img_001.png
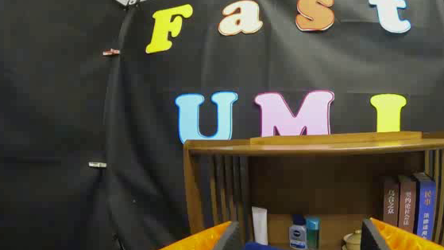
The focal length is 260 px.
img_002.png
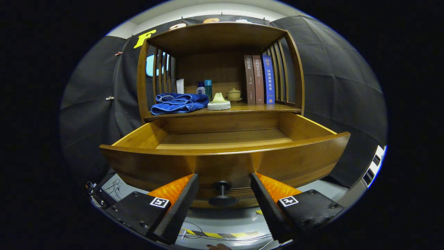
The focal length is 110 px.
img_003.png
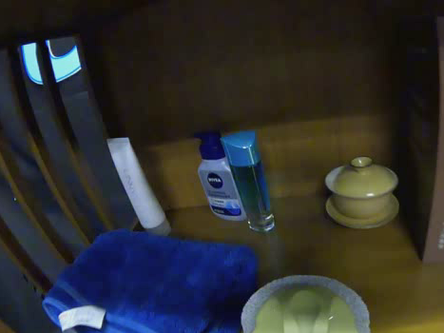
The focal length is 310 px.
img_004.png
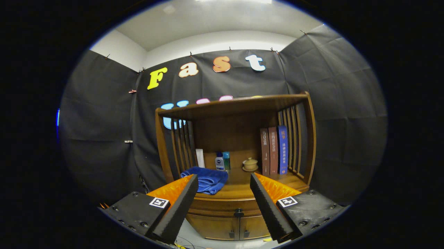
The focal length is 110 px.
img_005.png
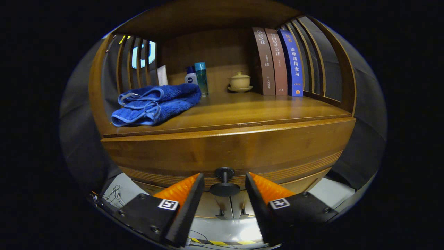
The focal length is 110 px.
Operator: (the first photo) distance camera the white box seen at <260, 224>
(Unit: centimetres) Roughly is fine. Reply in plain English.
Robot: 70 centimeters, roughly.
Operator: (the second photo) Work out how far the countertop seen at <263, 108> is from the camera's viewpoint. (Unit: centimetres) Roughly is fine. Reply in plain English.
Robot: That's 34 centimeters.
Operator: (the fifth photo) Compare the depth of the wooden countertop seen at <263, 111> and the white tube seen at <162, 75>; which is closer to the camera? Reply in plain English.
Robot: Pretty sure it's the wooden countertop.
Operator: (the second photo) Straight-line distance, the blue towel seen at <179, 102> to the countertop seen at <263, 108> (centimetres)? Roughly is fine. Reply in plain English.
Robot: 27 centimeters
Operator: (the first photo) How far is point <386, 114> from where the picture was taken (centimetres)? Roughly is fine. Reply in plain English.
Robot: Close to 90 centimeters.
